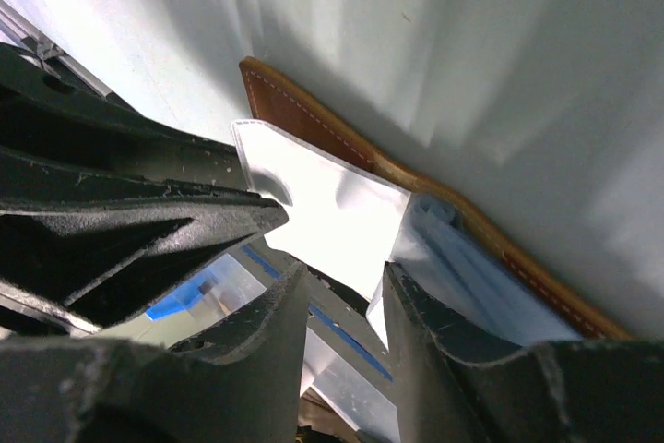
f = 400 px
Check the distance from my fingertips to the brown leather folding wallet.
The fingertips are 6.2cm from the brown leather folding wallet.
